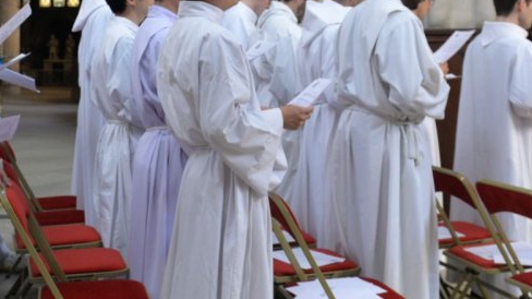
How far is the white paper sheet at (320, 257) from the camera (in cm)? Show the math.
Endpoints: (273, 257), (351, 264)
Physical size ≈ 35.3 cm
Size in pixels = √((351 − 273)² + (264 − 257)²) = 78 px
Focal length ≈ 940 px
Distance from the camera = focal length × physical size ÷ size in pixels = 940 × 35.3 ÷ 78 = 425.4 cm
